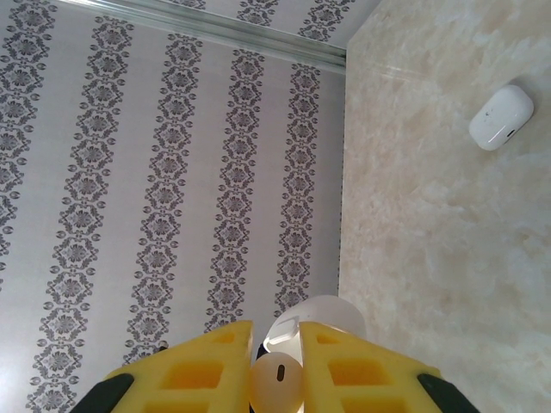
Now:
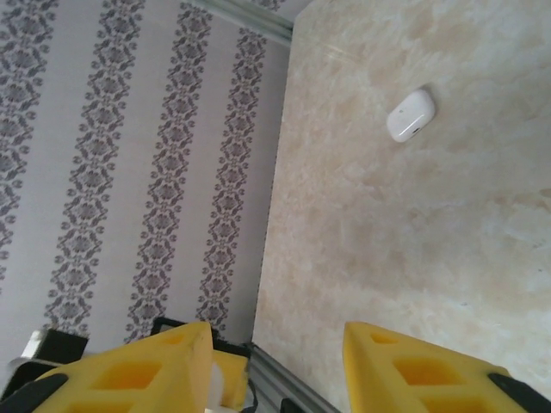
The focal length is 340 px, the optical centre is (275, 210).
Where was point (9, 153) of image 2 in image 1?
[88, 209]
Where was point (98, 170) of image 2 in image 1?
[166, 218]
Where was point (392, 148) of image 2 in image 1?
[480, 159]
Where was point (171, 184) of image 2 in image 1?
[236, 225]
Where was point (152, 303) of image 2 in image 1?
hidden
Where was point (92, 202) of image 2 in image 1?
[162, 250]
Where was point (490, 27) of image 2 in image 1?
out of view
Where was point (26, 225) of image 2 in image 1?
[104, 277]
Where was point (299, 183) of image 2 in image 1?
[370, 212]
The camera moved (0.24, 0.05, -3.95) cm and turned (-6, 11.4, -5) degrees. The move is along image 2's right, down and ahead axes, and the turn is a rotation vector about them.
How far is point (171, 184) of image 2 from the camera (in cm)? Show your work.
Match in image 1: (236, 225)
Lens distortion: small
Without the rotation = (236, 225) rotated by (6, -11.4, 5) degrees = (165, 182)
Shift in x = 165 − 171 = -6 px, too small to triangulate
Depth ≈ 68.7 cm
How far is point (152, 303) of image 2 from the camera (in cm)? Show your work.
Match in image 1: hidden, so can't triangulate
Depth ≈ 66.6 cm
